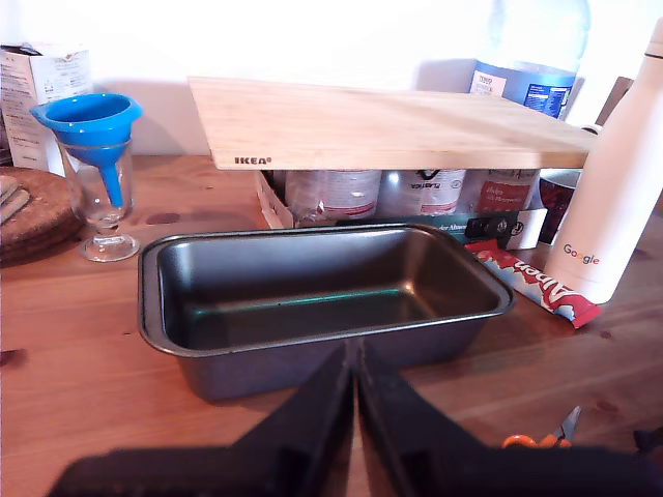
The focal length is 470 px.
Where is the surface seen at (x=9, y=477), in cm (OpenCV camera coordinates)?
(-18.9, 12.5, 26.5)

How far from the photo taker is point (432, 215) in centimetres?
51.1

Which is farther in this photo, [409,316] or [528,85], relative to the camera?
[528,85]

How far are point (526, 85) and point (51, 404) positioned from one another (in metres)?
0.729

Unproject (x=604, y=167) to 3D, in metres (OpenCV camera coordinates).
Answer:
(0.245, -0.086, 0.443)

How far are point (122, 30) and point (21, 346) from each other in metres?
0.478

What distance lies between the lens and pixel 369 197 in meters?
0.466

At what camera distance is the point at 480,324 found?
351 millimetres

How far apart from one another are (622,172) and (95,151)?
47.8 cm

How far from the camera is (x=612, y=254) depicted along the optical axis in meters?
0.463

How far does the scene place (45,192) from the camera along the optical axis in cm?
50.8

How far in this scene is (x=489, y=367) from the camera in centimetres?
39.1

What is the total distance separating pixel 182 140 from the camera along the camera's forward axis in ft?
2.419

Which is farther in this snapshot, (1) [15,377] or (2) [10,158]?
(2) [10,158]

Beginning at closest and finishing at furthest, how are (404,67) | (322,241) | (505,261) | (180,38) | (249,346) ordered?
1. (249,346)
2. (322,241)
3. (505,261)
4. (180,38)
5. (404,67)

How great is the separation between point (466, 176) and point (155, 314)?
35.3 centimetres

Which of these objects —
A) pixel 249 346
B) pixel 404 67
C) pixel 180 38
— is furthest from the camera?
pixel 404 67

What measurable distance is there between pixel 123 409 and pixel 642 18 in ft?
3.495

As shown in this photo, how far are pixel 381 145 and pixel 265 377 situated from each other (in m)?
0.238

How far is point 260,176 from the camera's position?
560 mm

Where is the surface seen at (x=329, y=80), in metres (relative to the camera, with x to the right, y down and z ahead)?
(-0.022, -0.287, 0.756)

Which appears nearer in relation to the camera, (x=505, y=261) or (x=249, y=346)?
(x=249, y=346)

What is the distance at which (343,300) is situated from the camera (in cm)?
45.2
